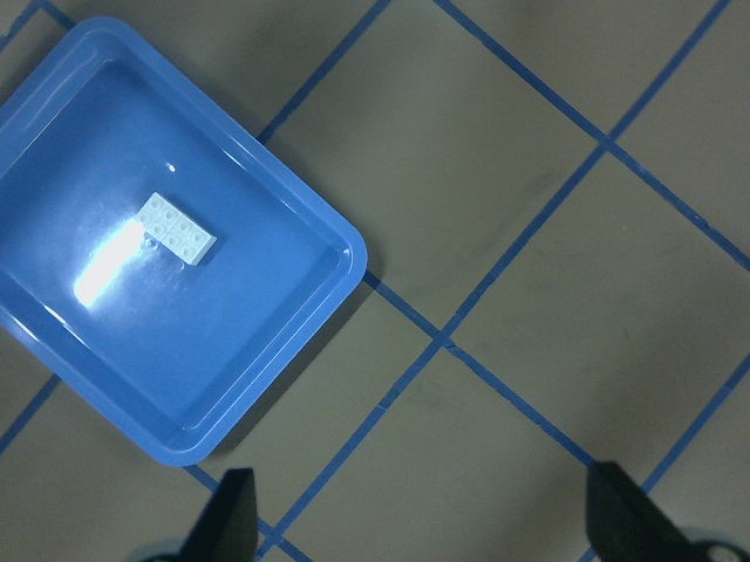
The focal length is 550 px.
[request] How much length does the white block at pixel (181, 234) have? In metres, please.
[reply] About 0.067 metres
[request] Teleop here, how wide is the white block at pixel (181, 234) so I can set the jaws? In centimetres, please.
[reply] About 3.2 centimetres
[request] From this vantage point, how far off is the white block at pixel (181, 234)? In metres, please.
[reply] About 0.480 metres
